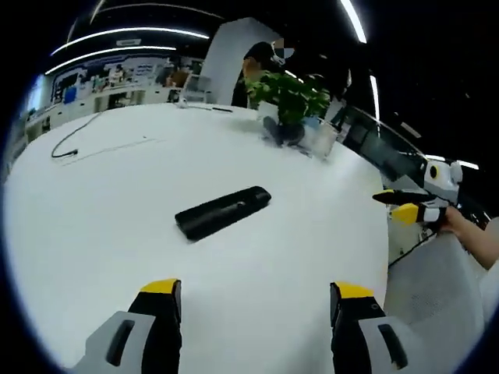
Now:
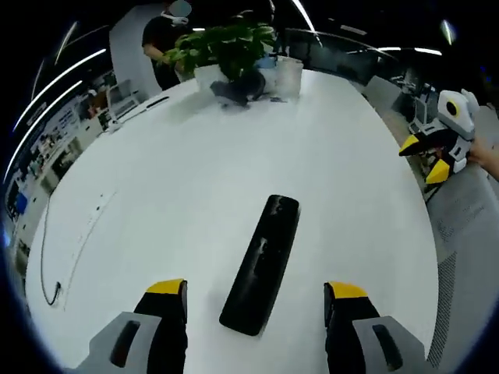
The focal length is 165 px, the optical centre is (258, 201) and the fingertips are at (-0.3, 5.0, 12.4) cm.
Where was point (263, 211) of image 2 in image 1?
[247, 188]
